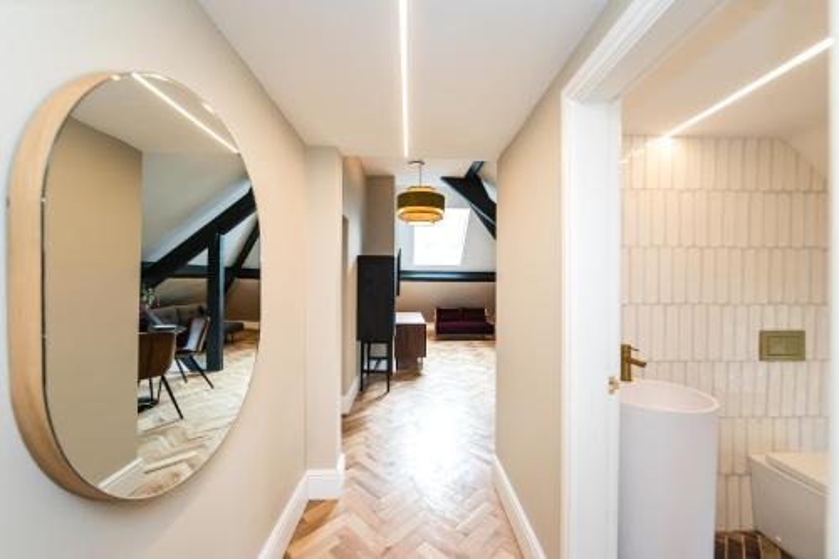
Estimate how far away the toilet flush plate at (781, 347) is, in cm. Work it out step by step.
Edge pixels: (758, 345), (805, 345)
True size ≈ 27.0 cm
Size in pixels = 805 - 758 = 47 px
Focal length ≈ 370 px
Distance from the camera = focal length * true size / size in pixels = 370 * 27.0 / 47 = 212.6 cm
